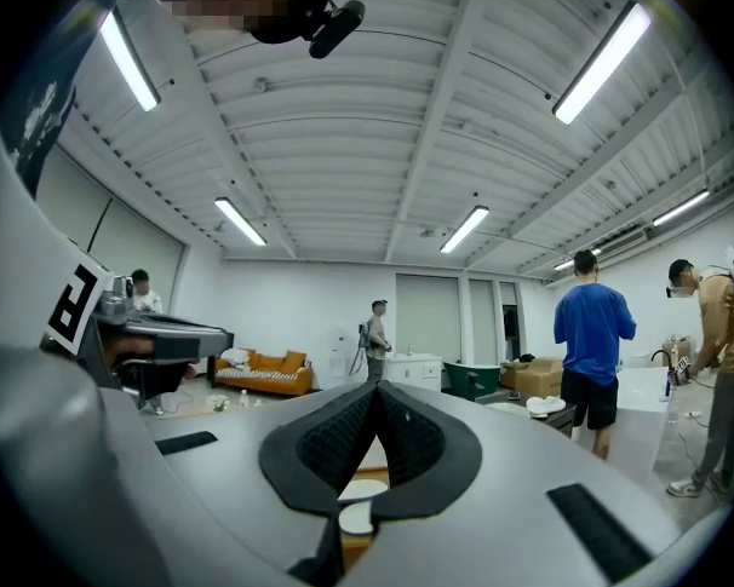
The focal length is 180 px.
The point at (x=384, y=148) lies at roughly 146.8cm from the camera.
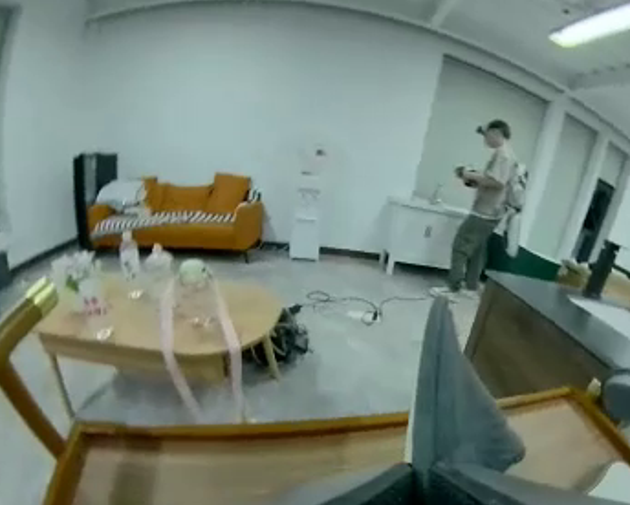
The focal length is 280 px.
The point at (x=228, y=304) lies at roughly 96.4cm from the camera.
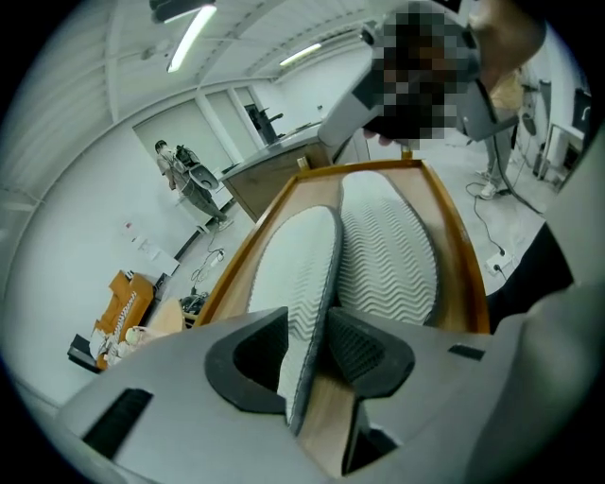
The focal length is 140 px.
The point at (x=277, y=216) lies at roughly 25.9cm from the camera.
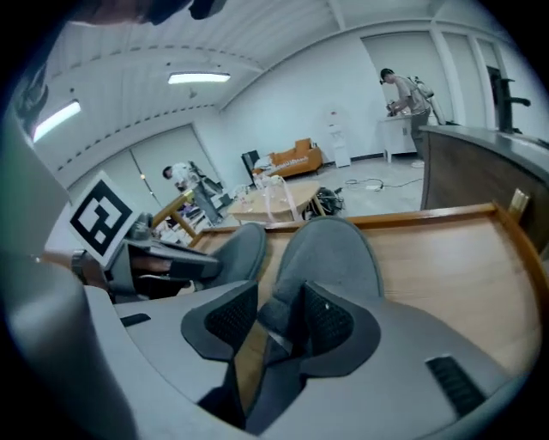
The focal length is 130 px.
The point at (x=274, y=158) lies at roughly 323.8cm from the camera.
